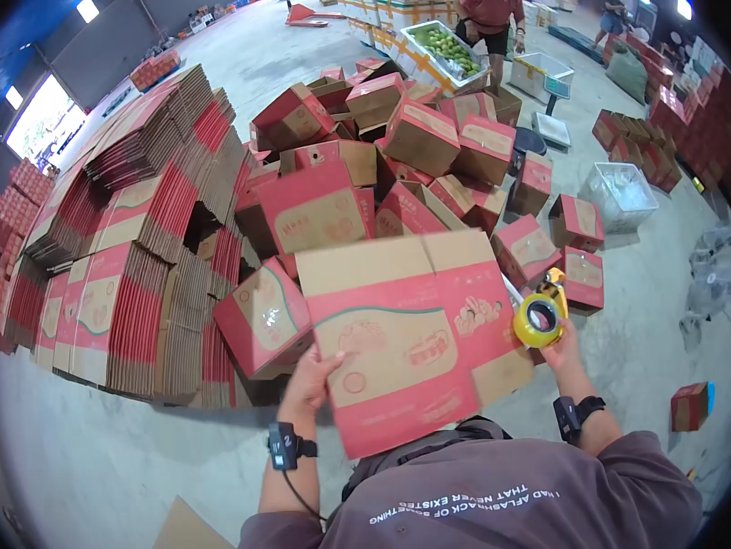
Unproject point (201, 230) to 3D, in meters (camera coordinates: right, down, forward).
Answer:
(-0.589, -0.161, 0.882)

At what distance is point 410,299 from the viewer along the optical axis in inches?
20.06

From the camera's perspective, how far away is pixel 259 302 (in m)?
0.804

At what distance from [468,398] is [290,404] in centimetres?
31.0

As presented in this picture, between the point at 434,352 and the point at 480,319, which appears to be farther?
the point at 480,319

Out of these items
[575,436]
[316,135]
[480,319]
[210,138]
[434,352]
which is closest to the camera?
[575,436]

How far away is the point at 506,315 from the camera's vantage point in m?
0.553

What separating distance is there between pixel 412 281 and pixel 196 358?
676mm

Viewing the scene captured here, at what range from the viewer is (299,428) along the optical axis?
0.369m

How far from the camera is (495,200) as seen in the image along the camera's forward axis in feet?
4.000

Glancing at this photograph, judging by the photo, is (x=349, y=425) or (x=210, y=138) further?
(x=210, y=138)

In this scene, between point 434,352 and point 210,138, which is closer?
point 434,352

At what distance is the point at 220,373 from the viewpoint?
2.715ft

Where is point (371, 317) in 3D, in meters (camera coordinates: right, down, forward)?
(0.010, 0.073, 0.477)

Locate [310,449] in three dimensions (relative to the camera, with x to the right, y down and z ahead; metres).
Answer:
(-0.081, 0.262, 0.356)

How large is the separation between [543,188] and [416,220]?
0.967 m

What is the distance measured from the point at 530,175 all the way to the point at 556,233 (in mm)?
394

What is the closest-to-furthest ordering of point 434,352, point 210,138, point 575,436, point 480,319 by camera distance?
point 575,436, point 434,352, point 480,319, point 210,138

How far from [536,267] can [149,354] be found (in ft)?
5.056

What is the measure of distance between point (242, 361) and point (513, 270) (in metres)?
1.214

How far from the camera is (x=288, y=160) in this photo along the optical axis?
3.238 ft

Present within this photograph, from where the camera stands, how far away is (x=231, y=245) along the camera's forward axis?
3.330ft

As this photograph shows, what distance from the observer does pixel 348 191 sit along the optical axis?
76.0 centimetres
